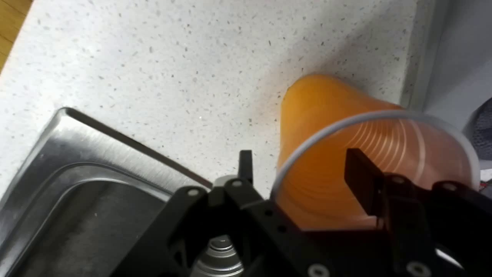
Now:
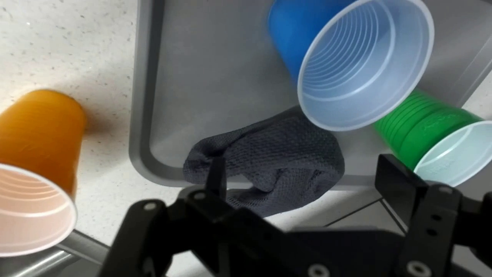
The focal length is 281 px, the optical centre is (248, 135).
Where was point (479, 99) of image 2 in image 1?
out of view
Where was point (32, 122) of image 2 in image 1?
[356, 93]
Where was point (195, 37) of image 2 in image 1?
out of view
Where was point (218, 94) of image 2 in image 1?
out of view
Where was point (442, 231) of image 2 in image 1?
on the gripper
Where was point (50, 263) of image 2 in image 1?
out of view
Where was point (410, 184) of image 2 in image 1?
on the gripper
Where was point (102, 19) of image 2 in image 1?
out of view
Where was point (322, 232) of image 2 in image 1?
on the gripper
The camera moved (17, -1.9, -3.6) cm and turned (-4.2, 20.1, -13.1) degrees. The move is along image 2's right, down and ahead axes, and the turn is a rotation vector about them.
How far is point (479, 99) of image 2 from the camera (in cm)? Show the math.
Same point in image 1: out of view, so can't triangulate
Depth ≈ 40.8 cm
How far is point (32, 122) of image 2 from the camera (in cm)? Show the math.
Same point in image 1: (356, 93)
Lens distortion: small
With the camera's turn undone = (356, 93) rotated by (4.2, -20.1, 13.1) degrees = (262, 89)
Parallax in x = 262 − 32 = 230 px
Pixels from centre = 262 − 248 = 14 px
Depth = (focal length × move right − pixels from centre × move ahead) ÷ parallax = (281 × 17 − 14 × (-3.6)) ÷ 230 = (4777 − (-50.4)) ÷ 230 = 4827.4 ÷ 230 = 21.0 cm
